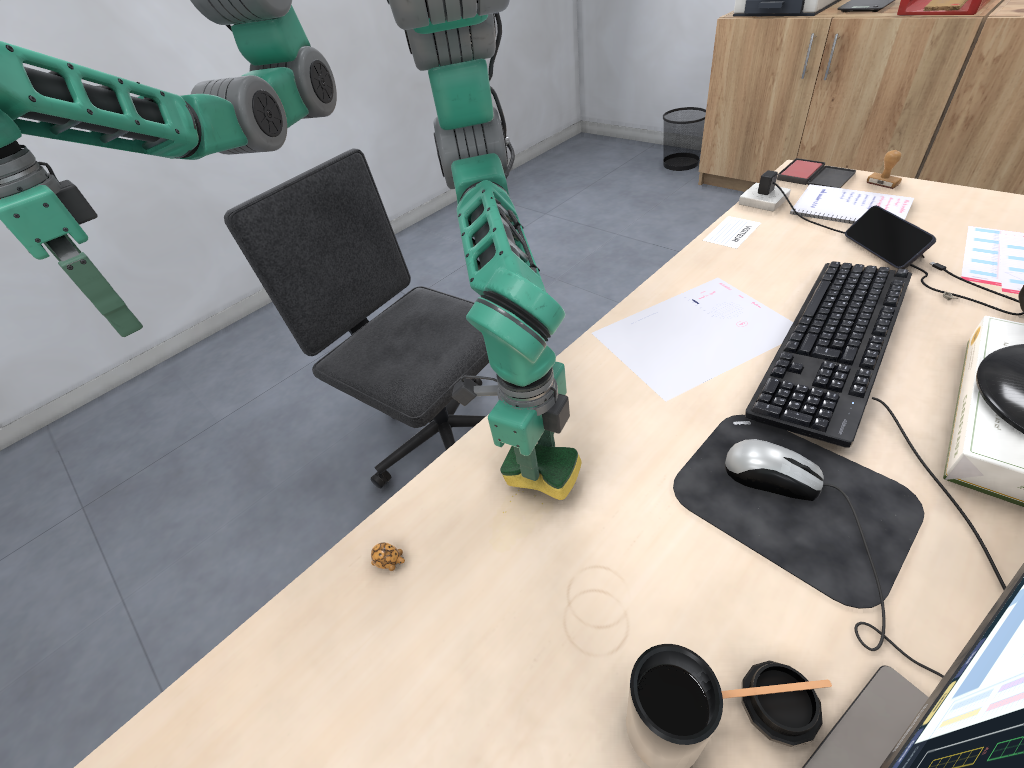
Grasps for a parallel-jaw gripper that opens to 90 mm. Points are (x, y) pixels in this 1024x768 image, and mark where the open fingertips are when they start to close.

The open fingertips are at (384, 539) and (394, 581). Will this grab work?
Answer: Yes

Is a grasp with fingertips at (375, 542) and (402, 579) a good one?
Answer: Yes

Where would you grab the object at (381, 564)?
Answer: [[361, 574], [413, 543]]

